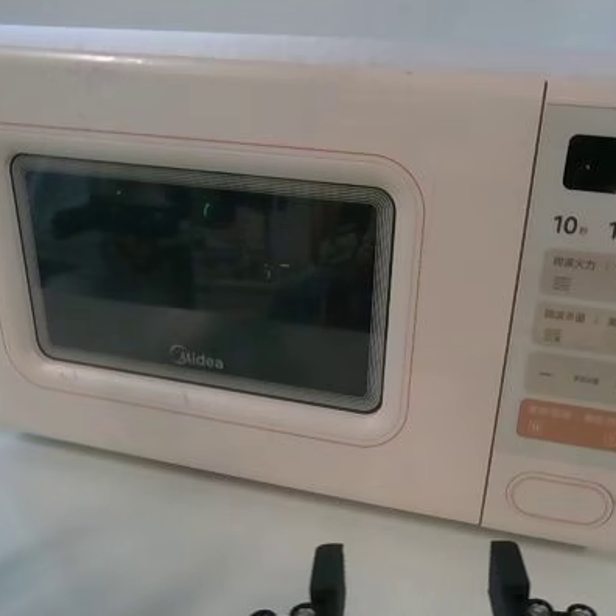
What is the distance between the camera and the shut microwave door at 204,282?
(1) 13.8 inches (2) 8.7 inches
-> 1
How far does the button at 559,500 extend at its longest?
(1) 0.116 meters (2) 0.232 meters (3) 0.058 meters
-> 3
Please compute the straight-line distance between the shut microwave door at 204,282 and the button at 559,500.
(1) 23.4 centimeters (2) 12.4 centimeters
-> 1
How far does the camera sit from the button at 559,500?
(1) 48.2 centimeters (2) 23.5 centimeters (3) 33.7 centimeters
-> 3
